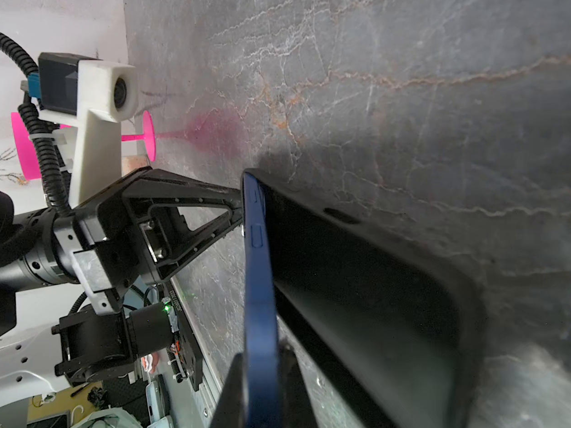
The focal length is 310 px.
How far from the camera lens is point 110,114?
17.3cm

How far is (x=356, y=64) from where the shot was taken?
122mm

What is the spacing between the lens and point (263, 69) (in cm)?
17.6

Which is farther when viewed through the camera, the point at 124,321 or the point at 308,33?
the point at 124,321

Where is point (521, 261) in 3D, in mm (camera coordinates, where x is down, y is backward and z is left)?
(12, -90, -64)

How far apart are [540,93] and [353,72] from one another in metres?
0.06

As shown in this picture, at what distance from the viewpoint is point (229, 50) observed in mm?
206

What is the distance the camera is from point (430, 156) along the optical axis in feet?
0.34

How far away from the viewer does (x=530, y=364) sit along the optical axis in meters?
0.09

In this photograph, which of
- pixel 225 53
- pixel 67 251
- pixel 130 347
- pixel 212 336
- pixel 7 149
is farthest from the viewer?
pixel 7 149

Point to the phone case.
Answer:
(383, 293)

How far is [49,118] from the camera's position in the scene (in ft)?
0.56

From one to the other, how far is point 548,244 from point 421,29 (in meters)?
0.07

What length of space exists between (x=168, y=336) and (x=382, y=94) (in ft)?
1.45

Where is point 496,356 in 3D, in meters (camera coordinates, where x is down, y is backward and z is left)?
(0.040, -0.101, -0.063)

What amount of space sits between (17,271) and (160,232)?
113mm

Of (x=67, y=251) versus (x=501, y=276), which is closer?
(x=501, y=276)

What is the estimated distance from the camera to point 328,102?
0.14 m
